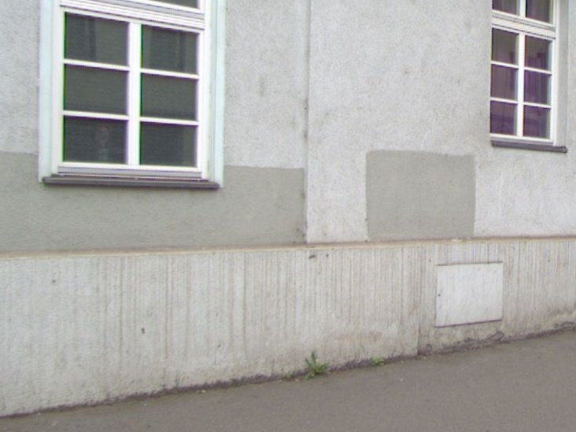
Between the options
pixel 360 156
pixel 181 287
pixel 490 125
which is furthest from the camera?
pixel 490 125

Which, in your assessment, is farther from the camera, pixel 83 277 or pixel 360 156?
pixel 360 156

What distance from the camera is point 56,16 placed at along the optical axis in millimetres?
5293

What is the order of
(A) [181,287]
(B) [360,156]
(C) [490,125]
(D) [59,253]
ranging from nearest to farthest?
(D) [59,253] → (A) [181,287] → (B) [360,156] → (C) [490,125]

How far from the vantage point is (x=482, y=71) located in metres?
7.02

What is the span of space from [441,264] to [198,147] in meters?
2.32

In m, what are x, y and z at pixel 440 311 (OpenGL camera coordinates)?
(1.33, -0.79, -6.65)

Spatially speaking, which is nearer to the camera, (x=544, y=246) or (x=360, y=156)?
(x=360, y=156)

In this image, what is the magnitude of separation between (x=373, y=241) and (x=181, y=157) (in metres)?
1.67

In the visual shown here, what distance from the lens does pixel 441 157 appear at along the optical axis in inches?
265

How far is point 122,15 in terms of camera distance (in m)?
5.51

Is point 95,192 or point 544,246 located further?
point 544,246

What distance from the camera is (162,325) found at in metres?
5.39

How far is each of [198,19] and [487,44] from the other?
2770mm

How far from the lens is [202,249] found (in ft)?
18.1

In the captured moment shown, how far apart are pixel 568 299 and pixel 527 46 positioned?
2.49m

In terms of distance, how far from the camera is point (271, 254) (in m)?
5.80

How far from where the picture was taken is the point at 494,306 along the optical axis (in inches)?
274

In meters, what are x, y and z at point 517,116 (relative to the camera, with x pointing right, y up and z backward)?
(2.27, 0.96, -7.45)

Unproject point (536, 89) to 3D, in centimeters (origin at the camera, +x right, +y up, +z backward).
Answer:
(260, 128, -783)

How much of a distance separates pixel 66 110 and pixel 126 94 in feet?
1.34

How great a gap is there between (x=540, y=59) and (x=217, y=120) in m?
3.90

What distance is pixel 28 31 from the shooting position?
16.9 ft
